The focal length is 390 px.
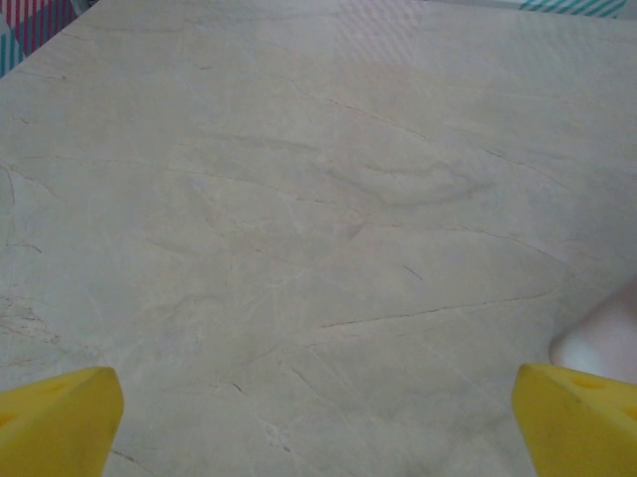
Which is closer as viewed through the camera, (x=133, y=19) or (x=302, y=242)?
(x=302, y=242)

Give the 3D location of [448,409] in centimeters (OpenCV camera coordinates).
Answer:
(4.9, 6.2, 14.0)

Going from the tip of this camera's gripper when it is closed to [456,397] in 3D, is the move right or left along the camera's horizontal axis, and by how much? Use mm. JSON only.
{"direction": "right", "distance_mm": 52}

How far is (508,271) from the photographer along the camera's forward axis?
0.177 metres

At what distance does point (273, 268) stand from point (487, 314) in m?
0.094

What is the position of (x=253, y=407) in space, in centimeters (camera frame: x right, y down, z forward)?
(-2.1, 6.0, 14.0)

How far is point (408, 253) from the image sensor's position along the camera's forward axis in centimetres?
18.2

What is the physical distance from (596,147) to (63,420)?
28.5 cm

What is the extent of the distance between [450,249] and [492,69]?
0.588 feet

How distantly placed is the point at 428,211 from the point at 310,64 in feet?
0.512

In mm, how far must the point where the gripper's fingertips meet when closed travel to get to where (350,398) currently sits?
56

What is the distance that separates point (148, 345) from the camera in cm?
15.3

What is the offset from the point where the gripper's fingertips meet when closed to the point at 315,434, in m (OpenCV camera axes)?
(0.000, 0.033, 0.042)

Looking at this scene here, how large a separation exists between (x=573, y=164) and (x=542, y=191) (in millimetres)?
35

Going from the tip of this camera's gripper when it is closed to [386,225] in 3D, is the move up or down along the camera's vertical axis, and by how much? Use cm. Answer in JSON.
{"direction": "up", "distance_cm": 4.2}

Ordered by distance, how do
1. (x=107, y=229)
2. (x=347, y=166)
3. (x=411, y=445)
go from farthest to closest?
(x=347, y=166) > (x=107, y=229) > (x=411, y=445)

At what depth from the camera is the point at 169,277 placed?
0.172m

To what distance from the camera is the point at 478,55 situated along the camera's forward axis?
0.298m

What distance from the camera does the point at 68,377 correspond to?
0.276 feet

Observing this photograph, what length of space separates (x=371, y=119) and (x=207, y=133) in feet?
0.333

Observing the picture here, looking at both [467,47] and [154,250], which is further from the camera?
[467,47]

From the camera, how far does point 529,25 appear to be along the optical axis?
331 mm

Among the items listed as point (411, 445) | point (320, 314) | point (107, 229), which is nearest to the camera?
point (411, 445)

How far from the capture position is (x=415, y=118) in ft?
0.810

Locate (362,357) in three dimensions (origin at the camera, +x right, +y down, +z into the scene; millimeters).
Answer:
(19, 46, 152)

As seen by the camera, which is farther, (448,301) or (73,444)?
(448,301)

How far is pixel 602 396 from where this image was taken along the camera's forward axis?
0.236 ft
